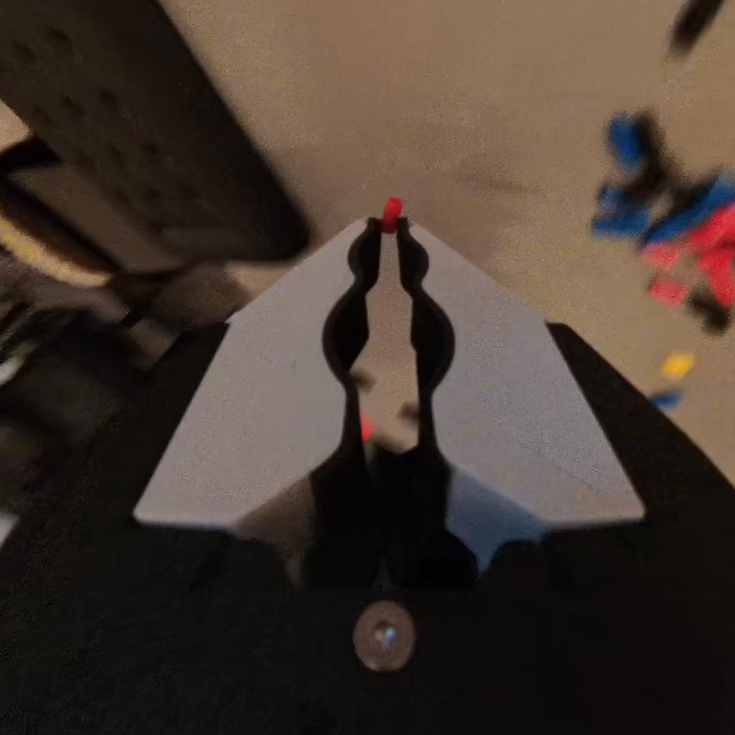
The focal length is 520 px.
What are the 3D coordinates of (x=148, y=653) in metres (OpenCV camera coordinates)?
(-0.020, 0.025, 0.055)

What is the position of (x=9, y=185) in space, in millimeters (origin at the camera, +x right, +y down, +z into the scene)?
(-252, -133, 360)

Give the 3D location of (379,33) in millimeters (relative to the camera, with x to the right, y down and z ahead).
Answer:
(3, -92, 127)

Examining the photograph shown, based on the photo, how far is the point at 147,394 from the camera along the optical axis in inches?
3.34

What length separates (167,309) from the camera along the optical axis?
216.8cm

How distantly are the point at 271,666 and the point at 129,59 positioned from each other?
0.172m

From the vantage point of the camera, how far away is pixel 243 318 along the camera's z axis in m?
0.098

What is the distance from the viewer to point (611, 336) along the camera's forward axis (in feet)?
0.664

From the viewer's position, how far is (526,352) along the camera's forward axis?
0.088 meters

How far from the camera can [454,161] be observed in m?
0.155

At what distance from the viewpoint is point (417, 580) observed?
0.260 meters

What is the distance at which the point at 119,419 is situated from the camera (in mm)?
81

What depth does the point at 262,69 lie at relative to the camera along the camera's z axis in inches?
6.08
